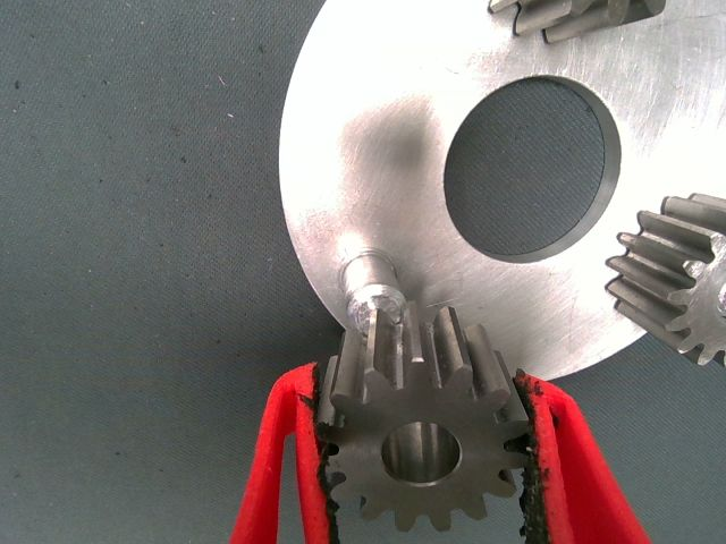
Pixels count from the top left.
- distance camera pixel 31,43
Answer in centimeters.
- 10.6 centimeters
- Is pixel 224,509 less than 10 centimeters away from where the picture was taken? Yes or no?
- no
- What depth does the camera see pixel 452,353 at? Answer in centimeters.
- 8.0 centimeters
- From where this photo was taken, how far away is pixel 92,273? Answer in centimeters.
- 12.7 centimeters
